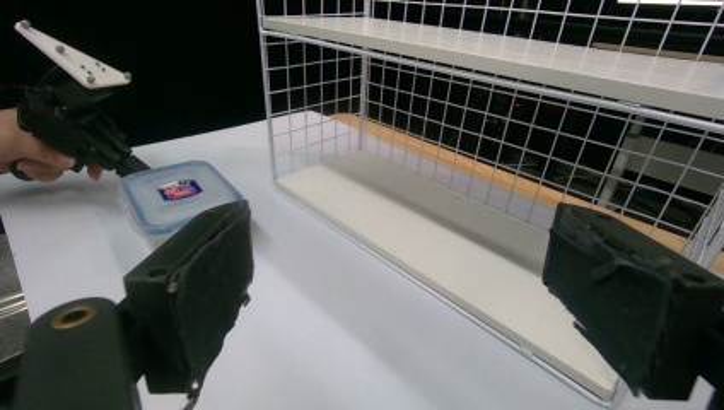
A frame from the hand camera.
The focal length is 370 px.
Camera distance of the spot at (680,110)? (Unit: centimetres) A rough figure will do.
approx. 18 cm
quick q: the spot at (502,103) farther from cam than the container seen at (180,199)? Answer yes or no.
yes
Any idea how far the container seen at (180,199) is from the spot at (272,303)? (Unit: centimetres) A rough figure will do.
approx. 14 cm
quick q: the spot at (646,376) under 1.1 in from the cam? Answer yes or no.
no
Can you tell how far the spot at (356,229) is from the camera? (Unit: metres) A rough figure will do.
approx. 0.39 m
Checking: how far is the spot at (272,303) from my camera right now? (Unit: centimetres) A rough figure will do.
approx. 31 cm
